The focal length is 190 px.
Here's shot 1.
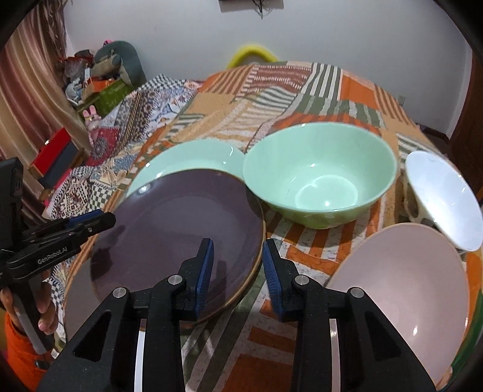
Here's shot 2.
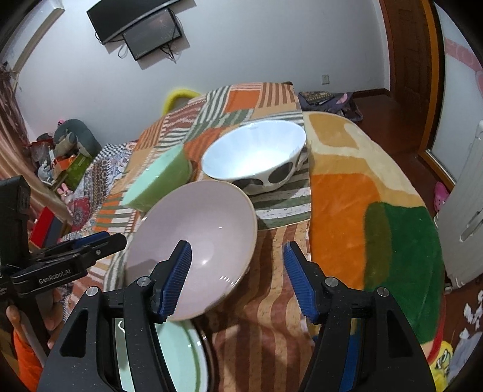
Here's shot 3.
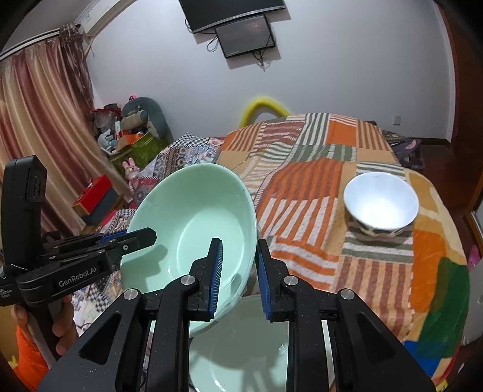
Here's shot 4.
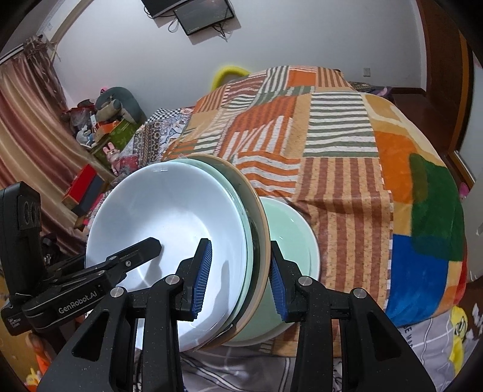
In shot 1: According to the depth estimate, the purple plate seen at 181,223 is 0.188 metres from the camera.
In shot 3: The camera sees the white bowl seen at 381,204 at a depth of 0.271 metres.
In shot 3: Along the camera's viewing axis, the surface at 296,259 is 0.257 metres out.
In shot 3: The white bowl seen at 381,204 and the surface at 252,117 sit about 1.384 metres from each other.
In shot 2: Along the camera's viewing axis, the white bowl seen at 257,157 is 0.281 metres out.
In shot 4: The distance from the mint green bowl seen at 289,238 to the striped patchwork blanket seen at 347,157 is 0.158 metres.
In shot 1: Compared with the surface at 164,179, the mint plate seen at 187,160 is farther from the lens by 0.044 metres.
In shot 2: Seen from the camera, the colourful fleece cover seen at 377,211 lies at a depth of 0.164 metres.
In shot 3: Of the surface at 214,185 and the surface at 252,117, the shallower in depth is the surface at 214,185.
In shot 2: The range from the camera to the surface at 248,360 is 0.126 metres.
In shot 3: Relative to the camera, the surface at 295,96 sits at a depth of 1.264 metres.
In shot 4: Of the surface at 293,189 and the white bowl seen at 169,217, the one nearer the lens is the white bowl seen at 169,217.
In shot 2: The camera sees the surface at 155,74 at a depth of 1.097 metres.
